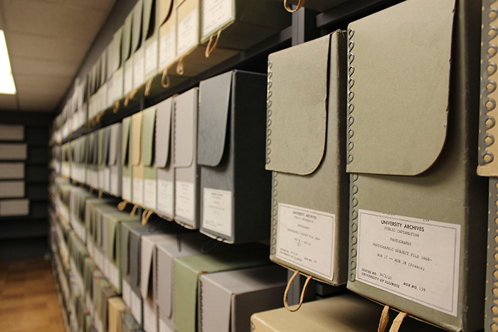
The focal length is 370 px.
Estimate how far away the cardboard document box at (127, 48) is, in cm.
154.4
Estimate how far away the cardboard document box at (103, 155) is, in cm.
204.7
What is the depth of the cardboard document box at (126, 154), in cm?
155.7
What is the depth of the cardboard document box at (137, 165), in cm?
140.5
